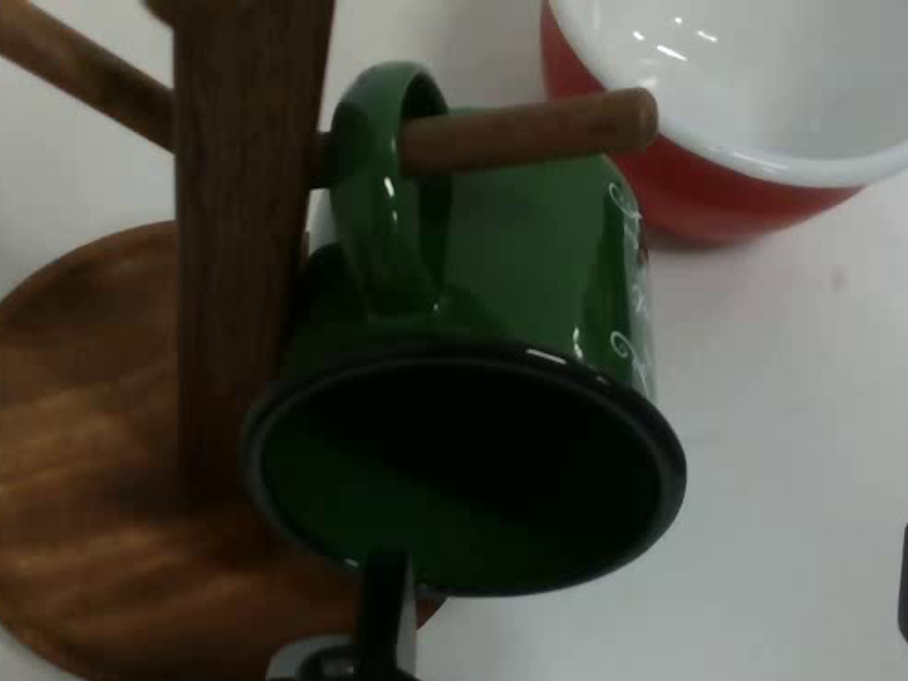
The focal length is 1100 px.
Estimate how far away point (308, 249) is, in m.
0.242
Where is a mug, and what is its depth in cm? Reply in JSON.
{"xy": [460, 416], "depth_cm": 30.5}
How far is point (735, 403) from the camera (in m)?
0.365
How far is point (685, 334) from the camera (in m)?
0.374
